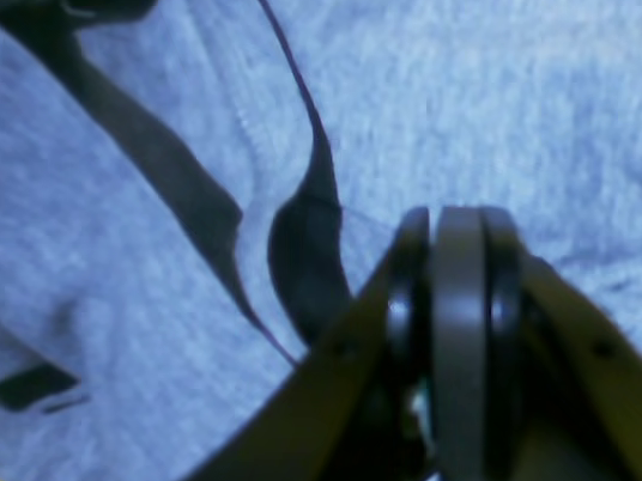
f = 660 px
From the surface at (599, 469) to the surface at (405, 269) it is 1.7 inches.
When the surface at (599, 469) and the surface at (550, 302) are compared by distance to the camera, the closer is the surface at (599, 469).
From the viewpoint of this photo, the surface at (405, 269) is 3.9 inches away.
